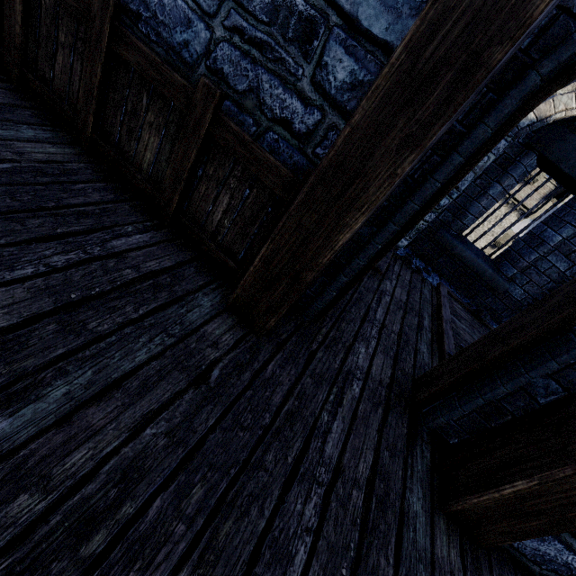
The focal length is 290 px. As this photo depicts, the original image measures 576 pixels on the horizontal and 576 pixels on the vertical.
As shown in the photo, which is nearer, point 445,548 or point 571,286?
point 445,548

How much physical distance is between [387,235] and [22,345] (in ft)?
6.85

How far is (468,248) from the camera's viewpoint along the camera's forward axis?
623cm

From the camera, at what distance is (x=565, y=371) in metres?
1.88

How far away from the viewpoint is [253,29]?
1.71 metres

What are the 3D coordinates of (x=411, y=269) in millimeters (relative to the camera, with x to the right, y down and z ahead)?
(2501, -373, 5820)

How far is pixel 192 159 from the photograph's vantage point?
82.6 inches

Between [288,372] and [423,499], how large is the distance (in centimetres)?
127

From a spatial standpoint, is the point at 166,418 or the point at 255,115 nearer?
the point at 166,418

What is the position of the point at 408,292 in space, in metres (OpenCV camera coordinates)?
(1.99, 0.08, 4.77)

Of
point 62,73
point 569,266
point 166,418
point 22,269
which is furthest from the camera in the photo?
point 569,266

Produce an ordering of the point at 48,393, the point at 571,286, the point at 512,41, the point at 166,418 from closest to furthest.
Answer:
the point at 512,41, the point at 48,393, the point at 166,418, the point at 571,286

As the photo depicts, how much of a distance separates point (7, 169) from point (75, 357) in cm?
152

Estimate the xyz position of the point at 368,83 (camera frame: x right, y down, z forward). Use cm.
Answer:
(44, -111, 156)

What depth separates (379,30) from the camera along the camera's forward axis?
4.80 feet

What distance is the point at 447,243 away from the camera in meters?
6.25

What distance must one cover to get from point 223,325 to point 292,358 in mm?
593

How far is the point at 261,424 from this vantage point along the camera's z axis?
5.59 ft

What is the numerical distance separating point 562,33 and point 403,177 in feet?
3.07

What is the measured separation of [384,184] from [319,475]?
5.46 ft

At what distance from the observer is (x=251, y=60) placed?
1770mm

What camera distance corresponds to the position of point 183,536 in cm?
118

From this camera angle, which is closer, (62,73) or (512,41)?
(512,41)
